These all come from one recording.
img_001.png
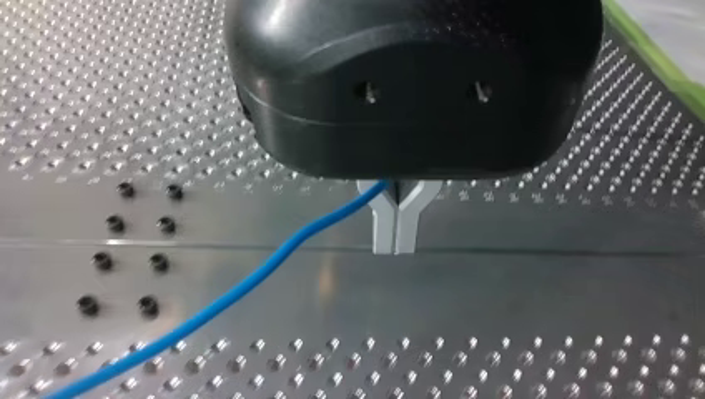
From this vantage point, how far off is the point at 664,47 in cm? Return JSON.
{"estimate_cm": 66.0}
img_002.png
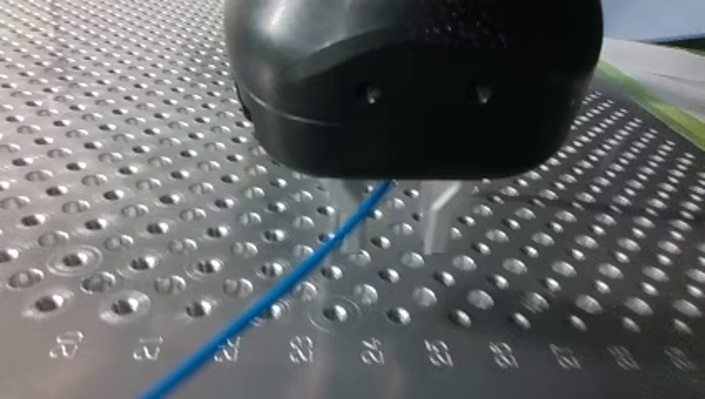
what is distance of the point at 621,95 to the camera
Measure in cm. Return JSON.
{"estimate_cm": 43.5}
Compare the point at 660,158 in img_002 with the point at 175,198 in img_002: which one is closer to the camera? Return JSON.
{"estimate": "point at 175,198 in img_002"}
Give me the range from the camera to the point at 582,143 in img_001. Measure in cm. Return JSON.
{"estimate_cm": 45.8}
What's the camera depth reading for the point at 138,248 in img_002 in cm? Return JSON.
{"estimate_cm": 16.7}
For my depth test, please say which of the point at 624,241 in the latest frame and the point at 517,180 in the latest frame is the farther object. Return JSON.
{"estimate": "point at 517,180 in the latest frame"}
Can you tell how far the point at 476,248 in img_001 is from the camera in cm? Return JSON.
{"estimate_cm": 34.4}
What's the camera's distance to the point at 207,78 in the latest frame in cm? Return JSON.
{"estimate_cm": 31.4}
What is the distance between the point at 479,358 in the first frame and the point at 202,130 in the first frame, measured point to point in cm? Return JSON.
{"estimate_cm": 26.3}
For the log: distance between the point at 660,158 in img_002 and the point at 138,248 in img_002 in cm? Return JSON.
{"estimate_cm": 30.5}
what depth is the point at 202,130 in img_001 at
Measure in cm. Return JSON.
{"estimate_cm": 39.4}
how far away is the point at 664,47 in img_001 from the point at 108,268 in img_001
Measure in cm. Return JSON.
{"estimate_cm": 70.2}
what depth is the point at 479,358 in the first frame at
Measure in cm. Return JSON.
{"estimate_cm": 28.3}
